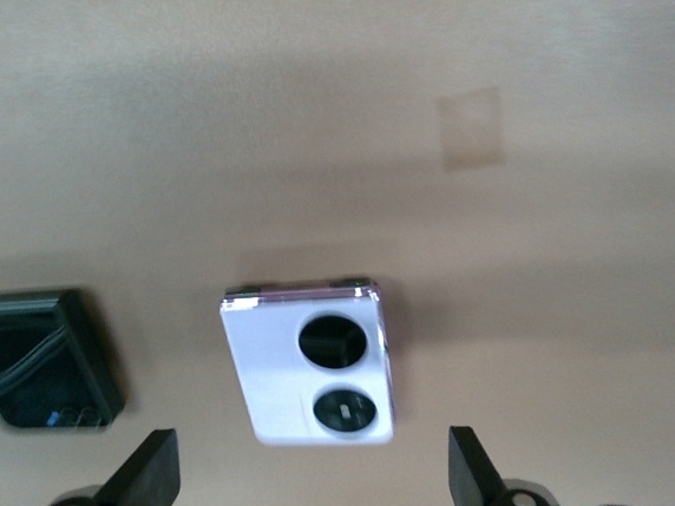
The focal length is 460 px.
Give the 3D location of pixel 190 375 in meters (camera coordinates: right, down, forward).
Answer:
(-0.078, 0.066, 0.243)

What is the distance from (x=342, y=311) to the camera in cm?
19.8

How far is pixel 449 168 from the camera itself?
182 mm

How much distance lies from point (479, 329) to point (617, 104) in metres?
0.106

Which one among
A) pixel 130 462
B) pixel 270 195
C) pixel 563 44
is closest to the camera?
pixel 130 462

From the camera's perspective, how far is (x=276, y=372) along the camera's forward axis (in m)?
0.218

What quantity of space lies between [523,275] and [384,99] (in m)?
0.094

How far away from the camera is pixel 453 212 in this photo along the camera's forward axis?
0.189m

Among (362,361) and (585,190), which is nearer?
(585,190)

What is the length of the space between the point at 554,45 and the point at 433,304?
11.2cm

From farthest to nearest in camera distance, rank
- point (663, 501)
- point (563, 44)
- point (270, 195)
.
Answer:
point (663, 501), point (270, 195), point (563, 44)

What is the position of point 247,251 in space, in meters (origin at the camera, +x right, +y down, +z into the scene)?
(-0.041, 0.000, 0.210)

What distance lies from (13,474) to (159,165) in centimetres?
24.5

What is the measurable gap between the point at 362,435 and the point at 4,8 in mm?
238

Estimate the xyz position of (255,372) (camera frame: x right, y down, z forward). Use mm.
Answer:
(-39, 57, 219)

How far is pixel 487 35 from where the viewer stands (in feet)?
0.531

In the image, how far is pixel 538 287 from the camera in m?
0.196

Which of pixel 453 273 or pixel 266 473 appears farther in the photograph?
pixel 266 473

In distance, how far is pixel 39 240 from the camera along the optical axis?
8.73 inches

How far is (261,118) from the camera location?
0.604ft

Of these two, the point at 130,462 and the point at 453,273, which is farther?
the point at 453,273

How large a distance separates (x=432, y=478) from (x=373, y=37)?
22.2cm

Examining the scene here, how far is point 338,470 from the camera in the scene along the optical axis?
0.836ft
